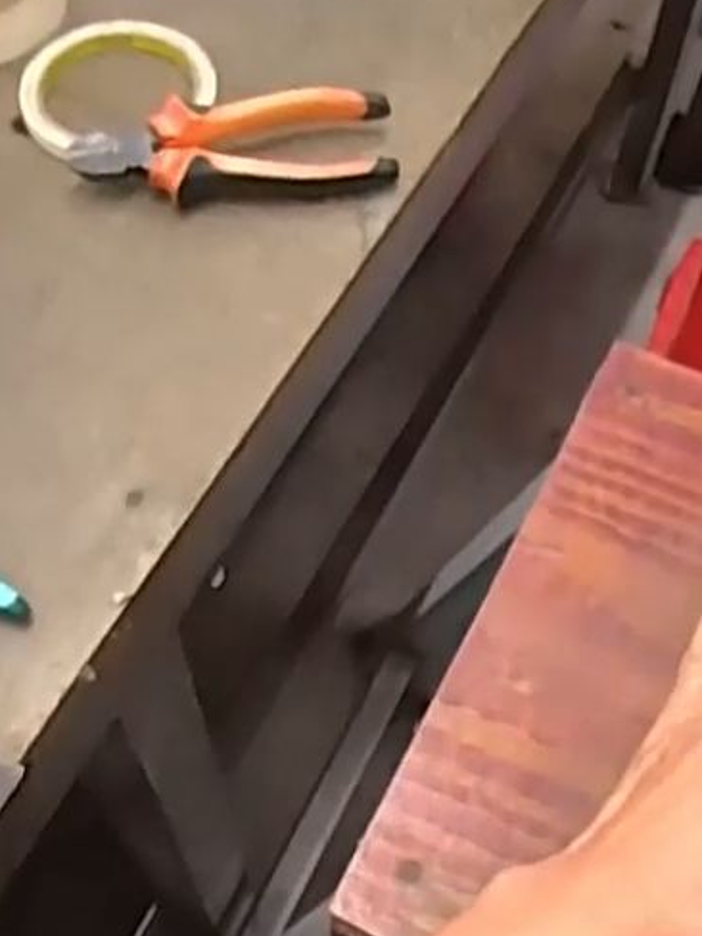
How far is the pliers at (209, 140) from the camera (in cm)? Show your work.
Edges: (77, 140), (385, 119)
Real span across the view ~ 14.8 cm
Span in the image = sqrt((385 - 77)**2 + (140 - 119)**2) = 309 px
Focal length ~ 1200 px
Distance from the camera = focal length * real span / span in the image = 1200 * 14.8 / 309 = 57.5 cm
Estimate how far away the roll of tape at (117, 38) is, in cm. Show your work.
Edges: (21, 120), (202, 47)
Real span across the view ~ 9.9 cm
Span in the image = sqrt((202 - 21)**2 + (120 - 47)**2) = 195 px
Distance from the camera = focal length * real span / span in the image = 1200 * 9.9 / 195 = 60.9 cm
